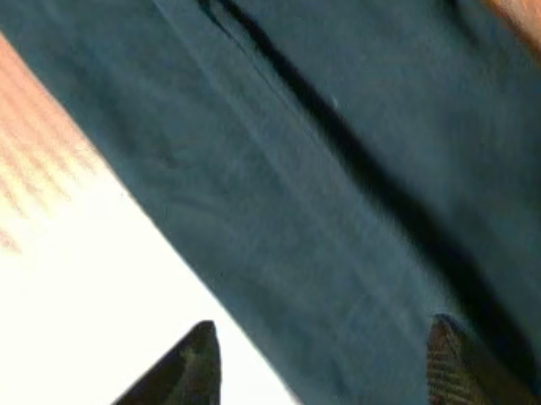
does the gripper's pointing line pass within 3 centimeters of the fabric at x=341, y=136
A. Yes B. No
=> A
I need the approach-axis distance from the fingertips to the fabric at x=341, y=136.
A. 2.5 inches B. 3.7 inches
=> B
